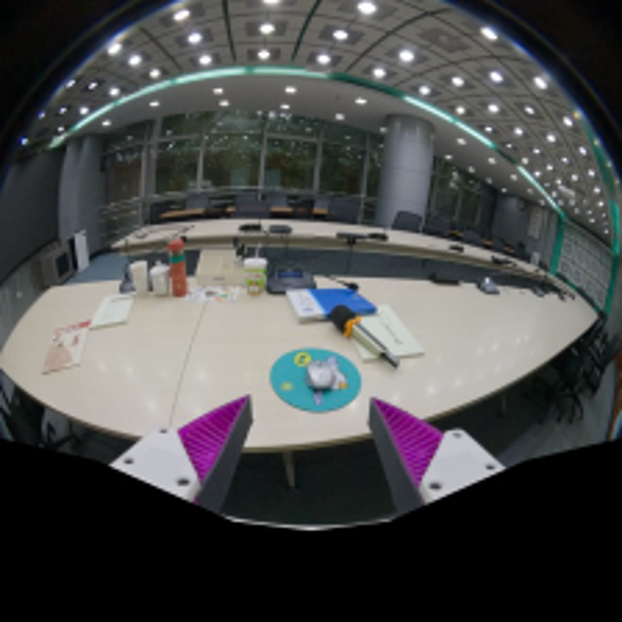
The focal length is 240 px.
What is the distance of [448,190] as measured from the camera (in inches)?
241.38

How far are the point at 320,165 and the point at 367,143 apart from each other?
1440 millimetres

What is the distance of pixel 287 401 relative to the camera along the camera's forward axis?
49.8cm

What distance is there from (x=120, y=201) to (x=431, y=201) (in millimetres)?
8382

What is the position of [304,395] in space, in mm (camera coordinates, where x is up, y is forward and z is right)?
(-189, 517, -16)

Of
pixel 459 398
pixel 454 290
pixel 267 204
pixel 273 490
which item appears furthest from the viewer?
pixel 267 204

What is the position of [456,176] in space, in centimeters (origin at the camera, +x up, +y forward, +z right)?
(435.6, 591.3, 472.7)

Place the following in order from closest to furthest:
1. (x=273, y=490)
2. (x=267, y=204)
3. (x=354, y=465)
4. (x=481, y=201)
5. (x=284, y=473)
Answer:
(x=273, y=490) → (x=284, y=473) → (x=354, y=465) → (x=267, y=204) → (x=481, y=201)

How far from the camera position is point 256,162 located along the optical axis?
4.612 meters

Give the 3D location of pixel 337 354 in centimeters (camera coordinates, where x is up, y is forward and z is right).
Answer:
(-12.1, 66.3, 7.2)

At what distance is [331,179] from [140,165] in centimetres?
460.6

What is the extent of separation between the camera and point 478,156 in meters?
3.972

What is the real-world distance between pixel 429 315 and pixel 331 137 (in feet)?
18.379

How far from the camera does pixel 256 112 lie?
3.925 metres

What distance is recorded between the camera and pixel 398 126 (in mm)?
3248

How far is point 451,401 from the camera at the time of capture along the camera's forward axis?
1.691 ft

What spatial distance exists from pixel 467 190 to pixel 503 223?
229.7 cm

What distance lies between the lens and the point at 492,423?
1235mm

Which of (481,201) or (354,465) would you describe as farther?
(481,201)

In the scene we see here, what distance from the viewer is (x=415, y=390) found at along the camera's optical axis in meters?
0.555

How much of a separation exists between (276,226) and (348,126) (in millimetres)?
4664

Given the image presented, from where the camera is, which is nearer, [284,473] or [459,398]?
[459,398]

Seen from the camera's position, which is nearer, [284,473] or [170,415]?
[170,415]
